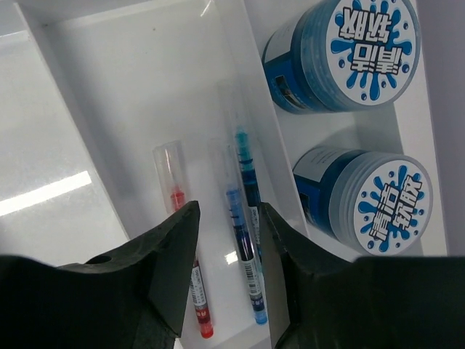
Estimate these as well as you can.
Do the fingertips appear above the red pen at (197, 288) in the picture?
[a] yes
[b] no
a
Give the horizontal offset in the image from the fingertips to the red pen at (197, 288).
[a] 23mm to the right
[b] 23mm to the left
b
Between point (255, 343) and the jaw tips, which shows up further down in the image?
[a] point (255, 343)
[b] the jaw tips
a
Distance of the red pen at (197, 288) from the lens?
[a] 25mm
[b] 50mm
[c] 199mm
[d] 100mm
c
